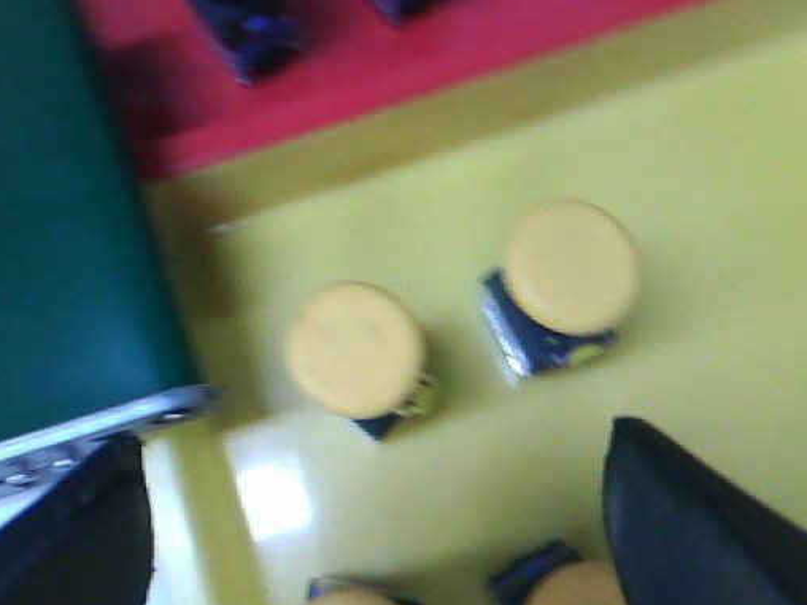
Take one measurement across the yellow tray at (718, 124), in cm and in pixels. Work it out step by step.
Actual size ≈ 17.2 cm
Edges: (471, 83), (605, 552)
Size in the image = √((605 − 471)² + (552 − 83)²) = 488 px
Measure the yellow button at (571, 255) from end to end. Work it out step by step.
Actual size ≈ 3.8 cm
Edges: (571, 200), (571, 334)
Size in the image = 334 − 200 = 134 px
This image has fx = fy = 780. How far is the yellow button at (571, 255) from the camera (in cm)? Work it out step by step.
Distance = focal length × actual size / size in the image = 780 × 3.8 / 134 = 22.1 cm
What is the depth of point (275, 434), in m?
0.283
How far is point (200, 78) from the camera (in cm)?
32.0
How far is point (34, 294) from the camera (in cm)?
22.8
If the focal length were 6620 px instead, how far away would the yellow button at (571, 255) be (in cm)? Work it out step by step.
Distance = focal length × actual size / size in the image = 6620 × 3.8 / 134 = 187.7 cm
